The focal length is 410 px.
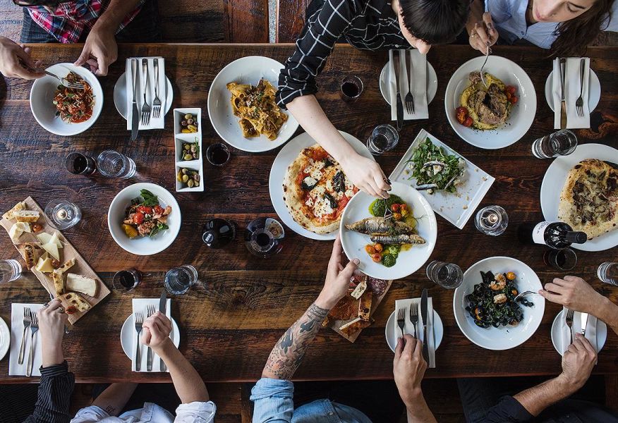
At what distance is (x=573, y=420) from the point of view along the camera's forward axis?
239cm

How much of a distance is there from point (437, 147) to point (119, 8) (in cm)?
200

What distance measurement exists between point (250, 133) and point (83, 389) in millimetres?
2259

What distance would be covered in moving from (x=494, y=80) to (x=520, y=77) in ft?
0.49

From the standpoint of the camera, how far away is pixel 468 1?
5.09 feet

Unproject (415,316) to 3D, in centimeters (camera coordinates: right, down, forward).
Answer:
(59, 58, 229)

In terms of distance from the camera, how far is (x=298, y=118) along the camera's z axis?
2.07 meters

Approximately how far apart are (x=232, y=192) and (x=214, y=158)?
0.22m

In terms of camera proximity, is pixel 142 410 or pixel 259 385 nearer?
pixel 259 385

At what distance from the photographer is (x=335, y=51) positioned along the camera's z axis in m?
2.31

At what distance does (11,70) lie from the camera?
2.17m

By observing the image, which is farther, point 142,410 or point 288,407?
point 142,410

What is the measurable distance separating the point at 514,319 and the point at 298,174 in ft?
4.69

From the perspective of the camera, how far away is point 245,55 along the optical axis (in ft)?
7.59

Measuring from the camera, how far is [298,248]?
7.57 ft

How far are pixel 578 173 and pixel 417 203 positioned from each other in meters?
0.93

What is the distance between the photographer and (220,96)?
90.8 inches

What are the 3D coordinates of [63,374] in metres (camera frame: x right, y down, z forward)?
(-1.30, 0.86, 2.19)

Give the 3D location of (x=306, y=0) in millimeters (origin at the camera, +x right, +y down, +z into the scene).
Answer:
(-15, -1269, 2490)

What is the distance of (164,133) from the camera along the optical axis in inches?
91.3
